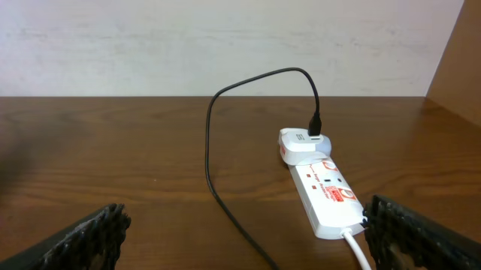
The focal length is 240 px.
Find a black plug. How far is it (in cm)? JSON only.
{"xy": [314, 124], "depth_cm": 34.5}
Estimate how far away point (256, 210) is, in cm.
30.5
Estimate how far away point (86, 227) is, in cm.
7.6
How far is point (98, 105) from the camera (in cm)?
54.6
